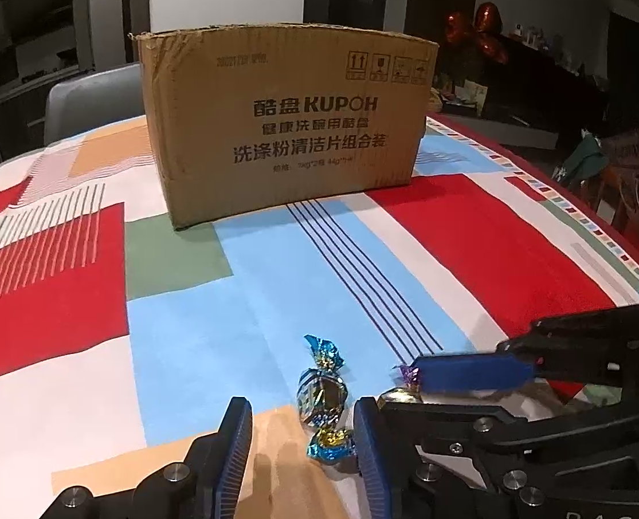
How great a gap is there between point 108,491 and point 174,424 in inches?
1.80

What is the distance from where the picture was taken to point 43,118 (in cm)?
220.4

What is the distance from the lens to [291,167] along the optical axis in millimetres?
272

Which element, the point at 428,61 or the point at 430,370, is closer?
the point at 430,370

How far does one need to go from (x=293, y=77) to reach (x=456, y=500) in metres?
0.248

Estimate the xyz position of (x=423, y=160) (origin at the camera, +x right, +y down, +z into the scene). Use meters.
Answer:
(0.129, -0.127, 0.418)

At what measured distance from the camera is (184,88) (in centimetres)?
19.4

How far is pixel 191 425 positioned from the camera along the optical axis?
138 mm

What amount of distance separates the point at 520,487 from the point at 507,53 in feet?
9.763

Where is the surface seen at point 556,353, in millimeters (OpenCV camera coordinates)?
(104, 36, 125)

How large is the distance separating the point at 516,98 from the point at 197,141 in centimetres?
335.1

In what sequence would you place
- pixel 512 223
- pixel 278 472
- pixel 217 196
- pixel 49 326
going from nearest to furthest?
pixel 278 472 < pixel 49 326 < pixel 217 196 < pixel 512 223

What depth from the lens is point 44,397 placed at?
0.445ft

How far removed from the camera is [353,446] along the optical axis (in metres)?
0.127

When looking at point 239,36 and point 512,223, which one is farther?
point 512,223

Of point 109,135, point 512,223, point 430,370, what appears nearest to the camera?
point 430,370

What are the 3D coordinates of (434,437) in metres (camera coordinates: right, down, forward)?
(0.041, 0.059, 0.105)

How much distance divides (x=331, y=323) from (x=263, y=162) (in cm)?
13.5

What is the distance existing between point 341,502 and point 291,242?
0.582ft

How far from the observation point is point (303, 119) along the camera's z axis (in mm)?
249

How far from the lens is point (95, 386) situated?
0.146 m

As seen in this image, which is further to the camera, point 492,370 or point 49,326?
point 49,326

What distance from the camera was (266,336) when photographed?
0.604 feet
